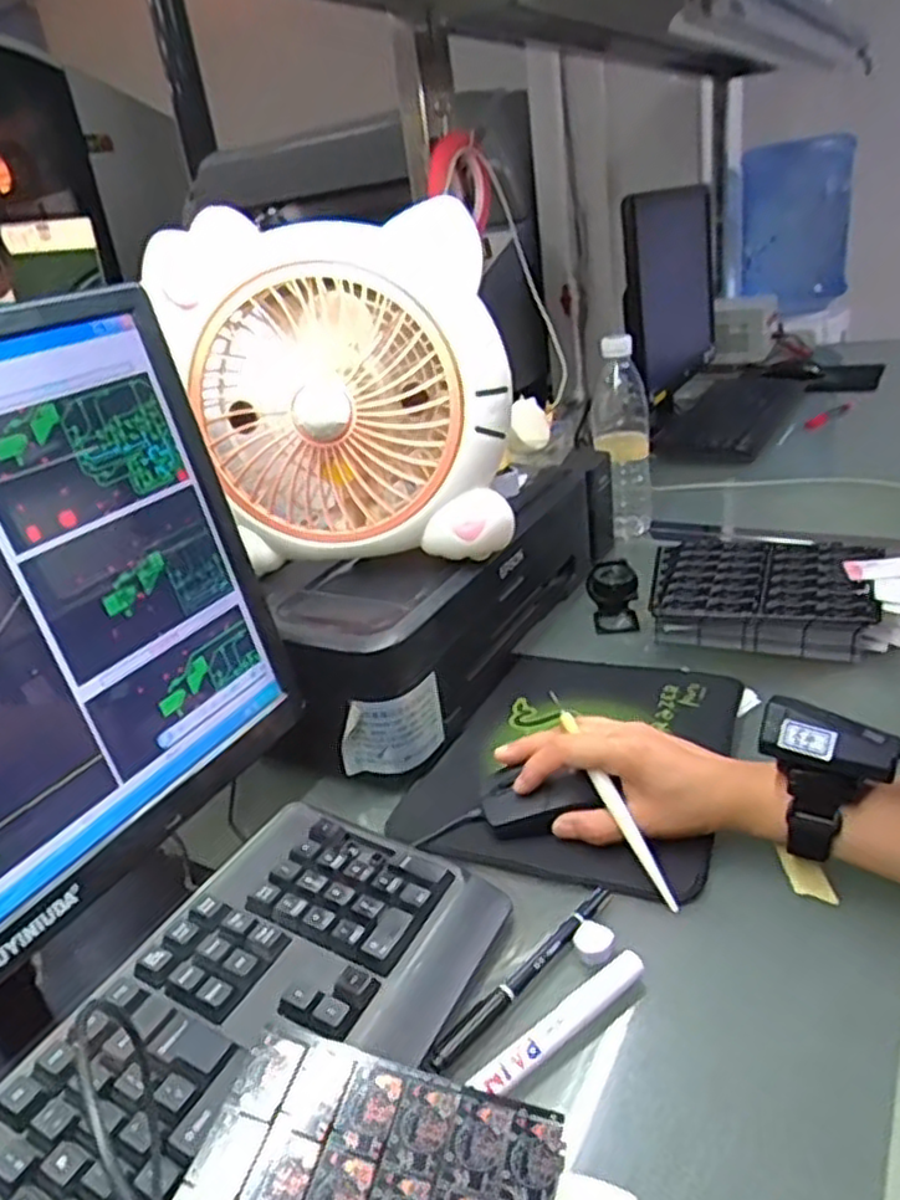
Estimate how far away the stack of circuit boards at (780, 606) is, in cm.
77.0
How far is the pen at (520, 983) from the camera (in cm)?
43.4
